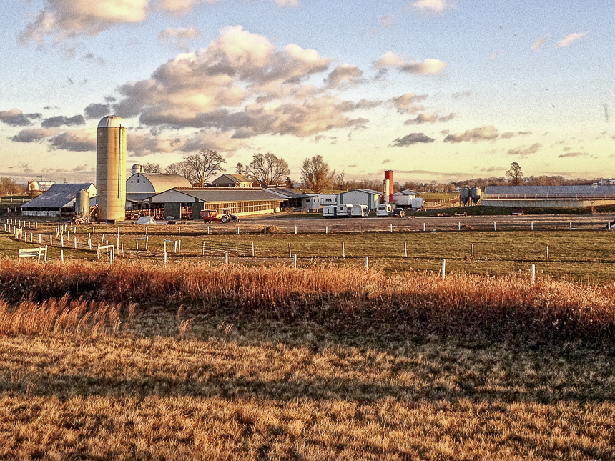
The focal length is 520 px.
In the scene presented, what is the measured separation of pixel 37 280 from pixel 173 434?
1189cm

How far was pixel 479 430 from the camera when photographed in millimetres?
7972

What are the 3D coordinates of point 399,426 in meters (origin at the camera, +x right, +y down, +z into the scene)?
(1.37, 2.93, 8.07)

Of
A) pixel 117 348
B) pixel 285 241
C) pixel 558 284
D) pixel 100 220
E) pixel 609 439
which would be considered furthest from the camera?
pixel 100 220

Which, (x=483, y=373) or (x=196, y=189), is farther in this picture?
(x=196, y=189)

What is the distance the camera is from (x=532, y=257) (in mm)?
29580

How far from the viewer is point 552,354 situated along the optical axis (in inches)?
454

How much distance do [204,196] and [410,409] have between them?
59.9 meters

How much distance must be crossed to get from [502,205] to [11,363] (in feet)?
253

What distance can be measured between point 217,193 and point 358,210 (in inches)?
763

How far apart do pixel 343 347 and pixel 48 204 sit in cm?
6916

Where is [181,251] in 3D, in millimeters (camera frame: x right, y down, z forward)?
(-8027, 1296, 33205)

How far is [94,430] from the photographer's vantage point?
7746 millimetres

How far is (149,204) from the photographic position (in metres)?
67.6

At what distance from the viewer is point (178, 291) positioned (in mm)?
16229

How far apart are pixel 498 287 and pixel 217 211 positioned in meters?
55.0

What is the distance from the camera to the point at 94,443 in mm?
7371

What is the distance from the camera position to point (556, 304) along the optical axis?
42.5ft

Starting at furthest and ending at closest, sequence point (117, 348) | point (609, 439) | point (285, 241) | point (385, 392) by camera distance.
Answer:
point (285, 241) → point (117, 348) → point (385, 392) → point (609, 439)

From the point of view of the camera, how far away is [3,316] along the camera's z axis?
43.9 feet

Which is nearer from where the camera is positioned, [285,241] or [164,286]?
[164,286]

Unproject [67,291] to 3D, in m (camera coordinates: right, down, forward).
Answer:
(-7.49, 1.89, 16.32)

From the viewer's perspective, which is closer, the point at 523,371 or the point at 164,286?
the point at 523,371
